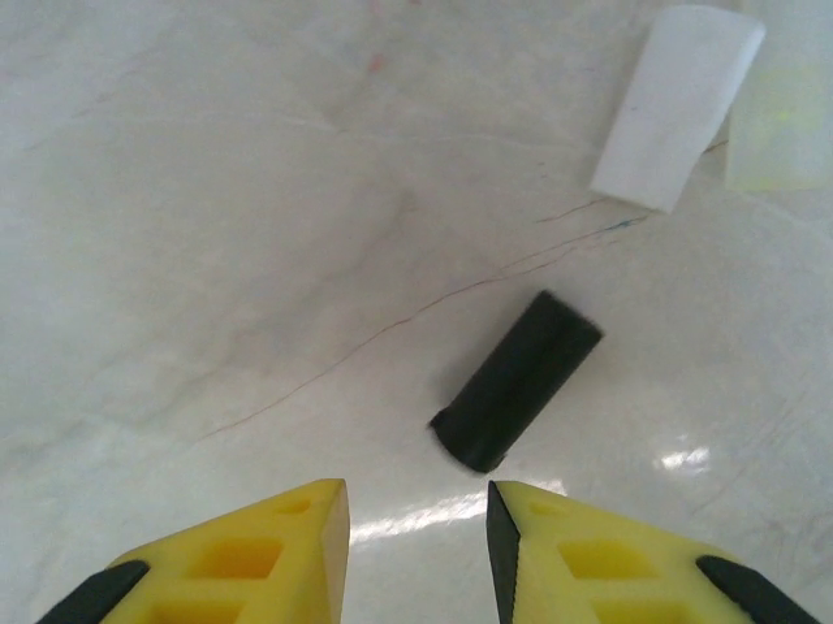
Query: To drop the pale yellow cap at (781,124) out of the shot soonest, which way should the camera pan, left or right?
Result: left
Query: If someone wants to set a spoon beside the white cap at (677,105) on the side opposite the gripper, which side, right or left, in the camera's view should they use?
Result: right
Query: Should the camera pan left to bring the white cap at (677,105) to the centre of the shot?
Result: no
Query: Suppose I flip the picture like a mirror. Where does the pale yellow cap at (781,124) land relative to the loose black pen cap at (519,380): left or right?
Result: left
